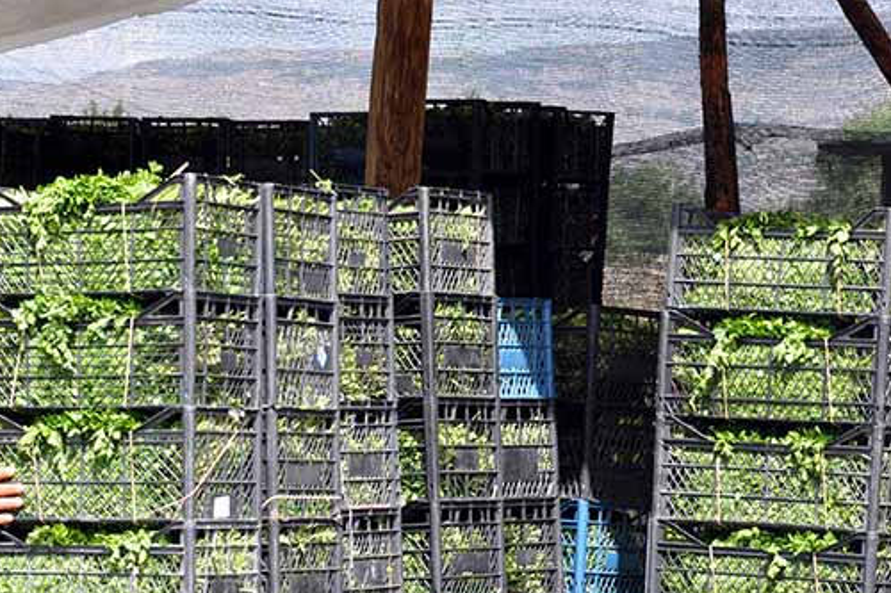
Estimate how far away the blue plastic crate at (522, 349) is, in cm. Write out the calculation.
Endpoints: (525, 299), (525, 399)
True size ≈ 32.0 cm
Size in pixels = 399 − 299 = 100 px
Focal length ≈ 2090 px
Distance = focal length × true size / size in pixels = 2090 × 32.0 / 100 = 668.8 cm
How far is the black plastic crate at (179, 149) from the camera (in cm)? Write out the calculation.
Endpoints: (140, 140), (229, 141)
True size ≈ 35.5 cm
Size in pixels = √((229 − 140)² + (141 − 140)²) = 89 px
Distance = focal length × true size / size in pixels = 2090 × 35.5 / 89 = 833.7 cm
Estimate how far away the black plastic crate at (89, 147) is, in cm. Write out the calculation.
Endpoints: (41, 148), (135, 140)
True size ≈ 38.1 cm
Size in pixels = √((135 − 41)² + (148 − 140)²) = 94 px
Distance = focal length × true size / size in pixels = 2090 × 38.1 / 94 = 847.1 cm
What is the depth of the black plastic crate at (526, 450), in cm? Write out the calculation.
Endpoints: (528, 401), (531, 498)
True size ≈ 30.8 cm
Size in pixels = √((531 − 528)² + (498 − 401)²) = 97 px
Distance = focal length × true size / size in pixels = 2090 × 30.8 / 97 = 663.6 cm
